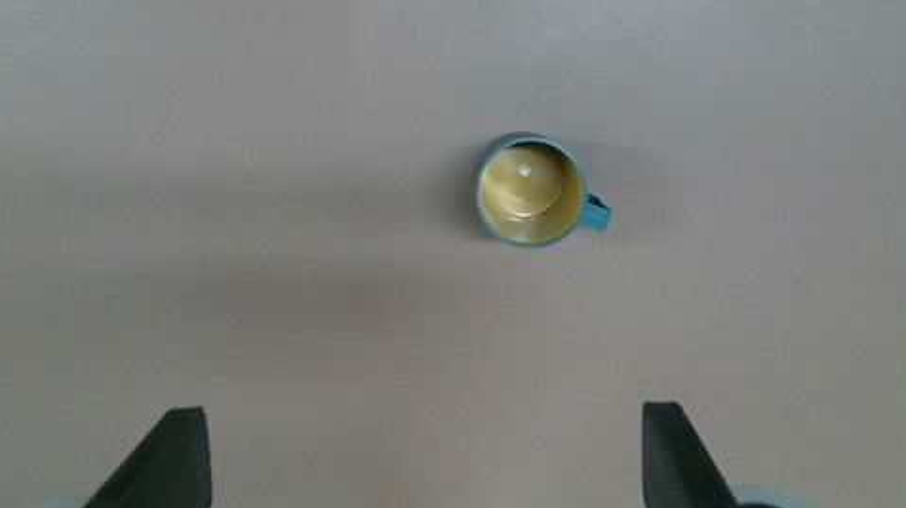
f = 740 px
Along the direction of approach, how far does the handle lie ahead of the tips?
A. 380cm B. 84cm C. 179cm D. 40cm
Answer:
D
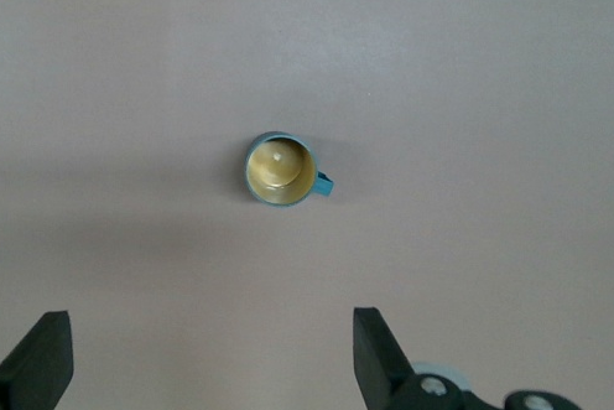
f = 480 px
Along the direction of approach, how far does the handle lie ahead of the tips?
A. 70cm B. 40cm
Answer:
B
